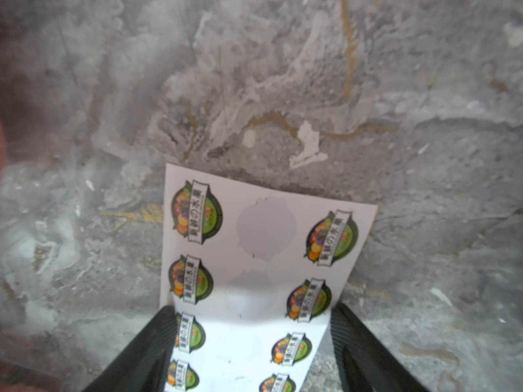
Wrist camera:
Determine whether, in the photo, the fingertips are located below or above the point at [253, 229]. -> below
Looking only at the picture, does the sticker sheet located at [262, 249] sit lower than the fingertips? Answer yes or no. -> no
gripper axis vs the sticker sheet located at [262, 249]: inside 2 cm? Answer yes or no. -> no
